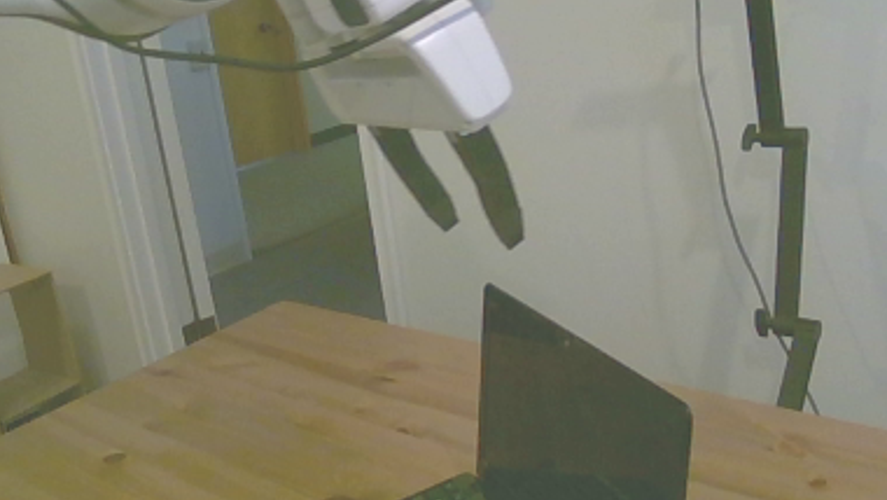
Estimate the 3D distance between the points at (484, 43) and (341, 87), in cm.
15.3
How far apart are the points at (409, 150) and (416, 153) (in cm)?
0.6
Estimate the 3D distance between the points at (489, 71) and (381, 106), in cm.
10.8
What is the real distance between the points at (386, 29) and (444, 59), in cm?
3.9
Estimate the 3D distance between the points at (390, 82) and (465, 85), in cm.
7.4
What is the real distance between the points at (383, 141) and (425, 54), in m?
0.160
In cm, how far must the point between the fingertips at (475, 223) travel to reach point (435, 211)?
4.1
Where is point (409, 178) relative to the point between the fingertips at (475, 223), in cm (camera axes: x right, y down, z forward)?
-4.7, -3.2, 1.6
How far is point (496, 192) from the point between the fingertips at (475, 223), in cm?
6.3
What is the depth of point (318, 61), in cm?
66.2
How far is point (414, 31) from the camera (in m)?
0.517
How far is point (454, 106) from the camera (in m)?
0.536
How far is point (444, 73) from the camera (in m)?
0.520
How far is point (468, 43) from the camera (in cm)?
52.6
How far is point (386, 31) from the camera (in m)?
0.528
